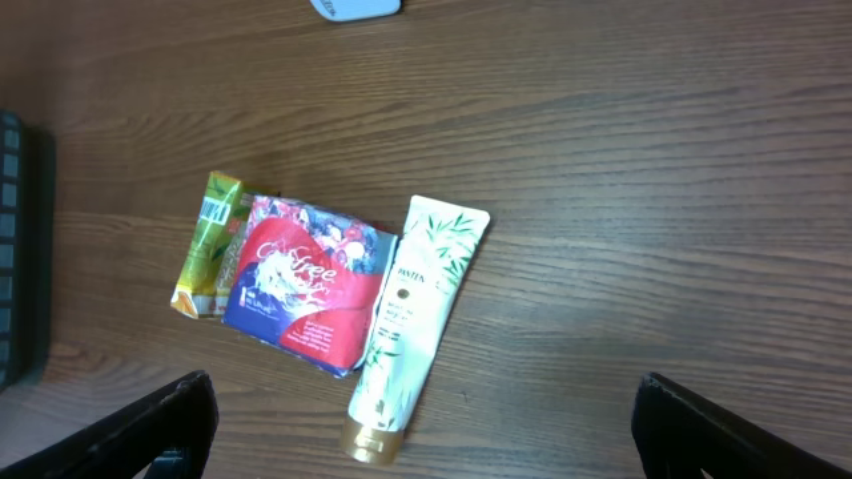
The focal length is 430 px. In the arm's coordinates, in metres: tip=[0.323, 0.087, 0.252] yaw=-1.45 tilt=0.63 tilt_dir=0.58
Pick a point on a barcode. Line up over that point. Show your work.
Barcode: pixel (214, 208)
Spot straight below the gripper: (526, 321)
Gap right in the image ≈ -0.263 m
Gap up in the image ≈ 0.096 m
Image right, in the arm's axes = (cos(yaw), sin(yaw)) = (cos(-1.45), sin(-1.45)) = (0.121, -0.993)
Image up, in the arm's axes = (-sin(yaw), cos(yaw)) = (0.993, 0.121)
Move = gap right * image right + gap up * image up = -0.263 * (0.121, -0.993) + 0.096 * (0.993, 0.121) = (0.064, 0.273) m
Target = tip + move = (0.323, 0.087) + (0.064, 0.273) = (0.387, 0.360) m
Distance to move = sqrt(0.064^2 + 0.273^2) = 0.280 m
Lined up before the move (within 0.02 m)? 0.280 >= 0.02, so no
